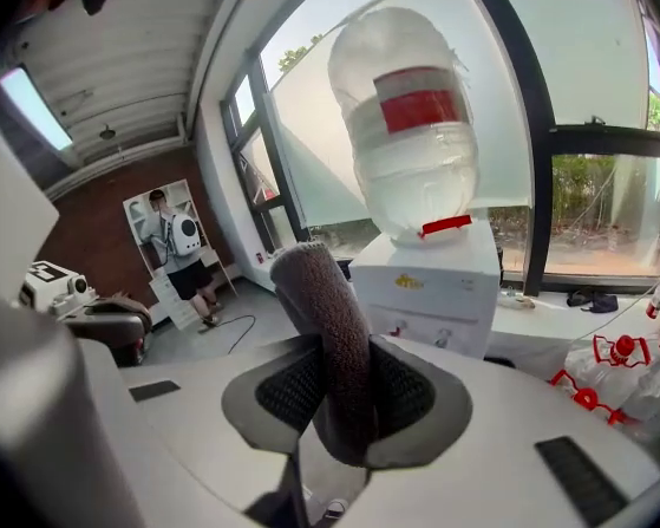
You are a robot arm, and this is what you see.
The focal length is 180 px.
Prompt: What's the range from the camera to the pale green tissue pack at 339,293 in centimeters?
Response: I can't answer that: there isn't a pale green tissue pack in the photo.

Prompt: Judge whether pixel 354,304 lies more than 5 cm away from the camera.
Response: yes

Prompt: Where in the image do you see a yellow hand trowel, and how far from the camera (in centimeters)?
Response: I can't see the yellow hand trowel here.

